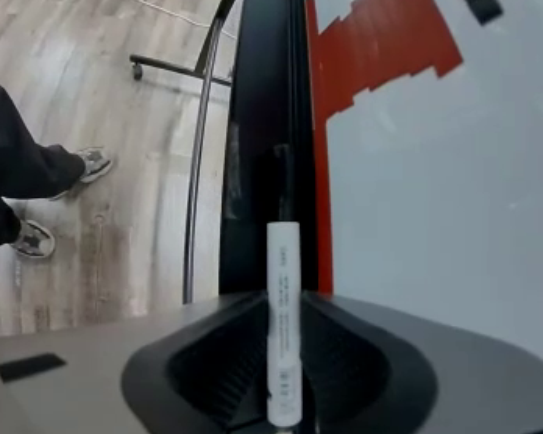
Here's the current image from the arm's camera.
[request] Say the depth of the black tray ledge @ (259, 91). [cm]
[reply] 12.7cm
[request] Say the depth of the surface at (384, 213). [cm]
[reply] 8.5cm
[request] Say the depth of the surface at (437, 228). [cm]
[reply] 6.6cm
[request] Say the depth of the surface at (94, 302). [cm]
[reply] 74.2cm
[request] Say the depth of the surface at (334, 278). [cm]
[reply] 11.1cm
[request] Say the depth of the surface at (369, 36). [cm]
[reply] 8.8cm
